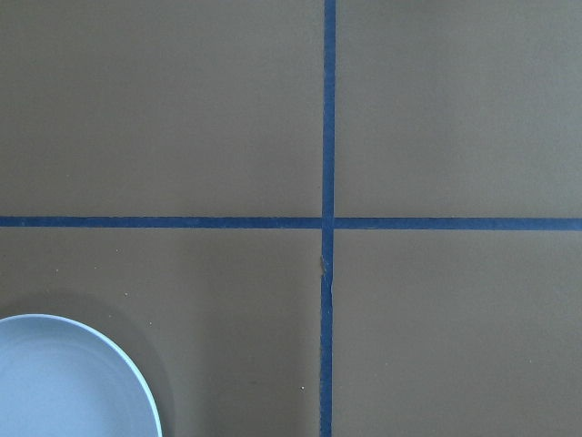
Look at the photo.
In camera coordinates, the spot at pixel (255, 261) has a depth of 37.5cm.
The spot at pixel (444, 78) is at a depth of 36.5cm.
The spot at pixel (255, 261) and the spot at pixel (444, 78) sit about 22.9cm from each other.
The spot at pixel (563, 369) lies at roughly 34.4cm from the camera.
